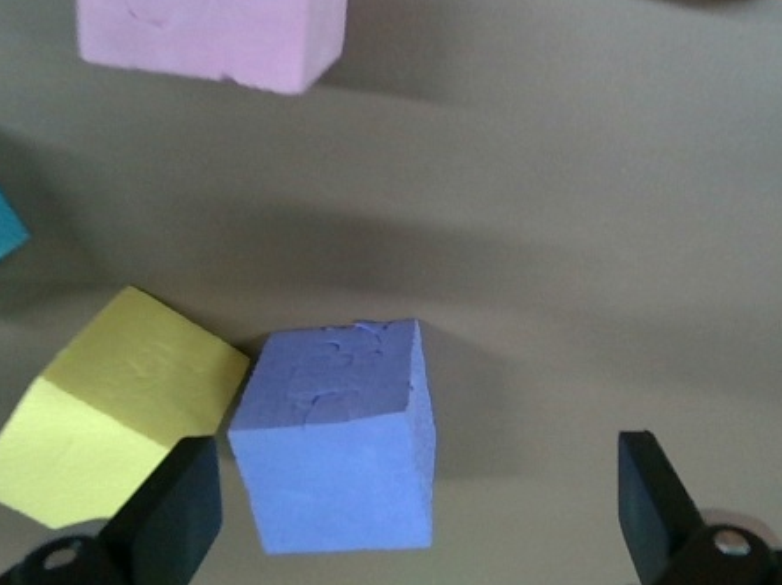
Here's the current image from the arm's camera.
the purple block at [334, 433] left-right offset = 3.1 cm left.
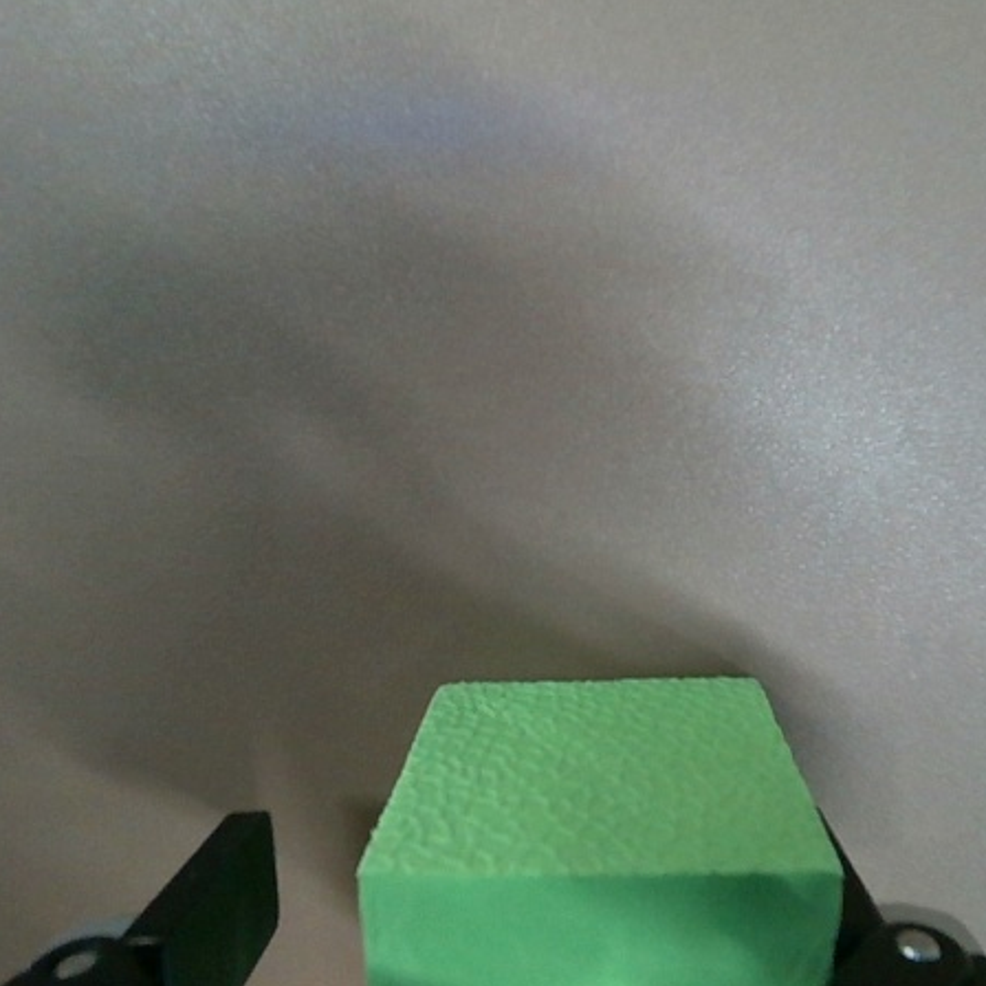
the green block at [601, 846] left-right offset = 1.3 cm right.
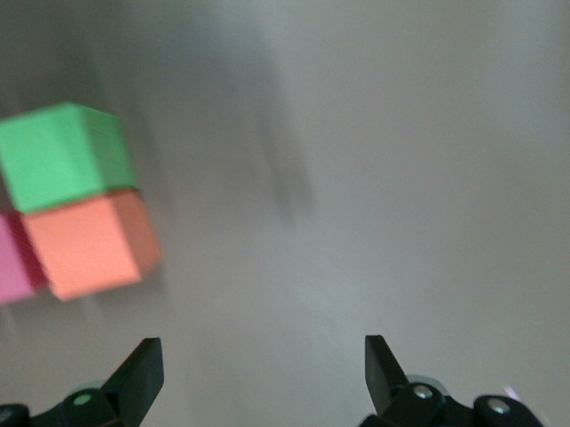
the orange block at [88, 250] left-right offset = 12.2 cm left.
